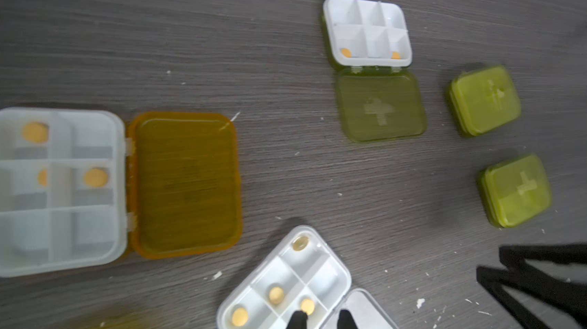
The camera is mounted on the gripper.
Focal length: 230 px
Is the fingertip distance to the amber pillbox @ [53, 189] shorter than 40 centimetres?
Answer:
Yes
